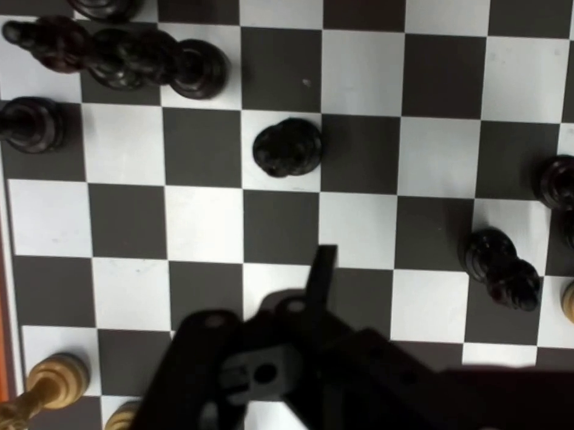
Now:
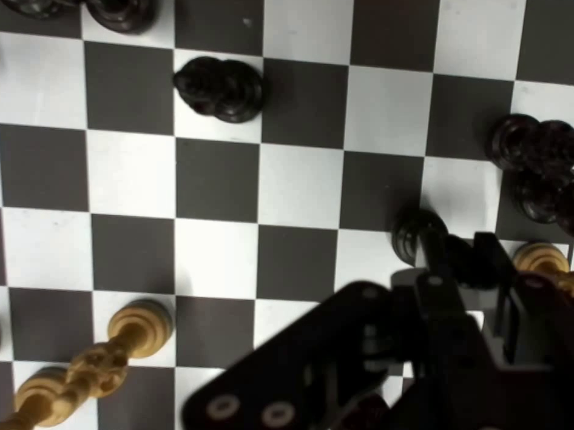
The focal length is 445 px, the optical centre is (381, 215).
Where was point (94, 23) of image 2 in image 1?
[173, 92]
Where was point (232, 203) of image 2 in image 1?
[294, 248]
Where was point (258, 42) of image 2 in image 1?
[316, 99]
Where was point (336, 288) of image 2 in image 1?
[392, 325]
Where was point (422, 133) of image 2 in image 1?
[472, 177]
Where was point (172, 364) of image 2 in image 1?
hidden
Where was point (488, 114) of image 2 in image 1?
[535, 156]
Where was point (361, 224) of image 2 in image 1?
[415, 263]
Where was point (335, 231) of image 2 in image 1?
[390, 271]
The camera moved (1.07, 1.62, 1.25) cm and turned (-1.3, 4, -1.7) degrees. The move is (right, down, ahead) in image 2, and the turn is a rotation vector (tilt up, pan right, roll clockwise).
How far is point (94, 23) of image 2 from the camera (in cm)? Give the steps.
Match in image 1: (173, 92)
Lens distortion: small
Corrected for the turn = (173, 92) rotated by (1.3, -4, 1.7) degrees = (136, 70)
Disparity in y = 70 − 23 = 47 px
Pixels from centre = 70 − 215 = -145 px
Depth = (focal length × move down − pixels from centre × move ahead) ÷ disparity = (445 × 1.62 − (-145) × 1.25) ÷ 47 = (720.9 − (-181.25)) ÷ 47 = 902.15 ÷ 47 = 19.2 cm
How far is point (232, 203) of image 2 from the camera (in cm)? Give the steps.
Match in image 1: (294, 248)
Lens distortion: small
Corrected for the turn = (294, 248) rotated by (1.3, -4, 1.7) degrees = (261, 235)
Disparity in y = 235 − 203 = 32 px
Pixels from centre = 235 − 215 = 20 px
Depth = (focal length × move down − pixels from centre × move ahead) ÷ disparity = (445 × 1.62 − 20 × 1.25) ÷ 32 = (720.9 − 25) ÷ 32 = 695.9 ÷ 32 = 21.7 cm
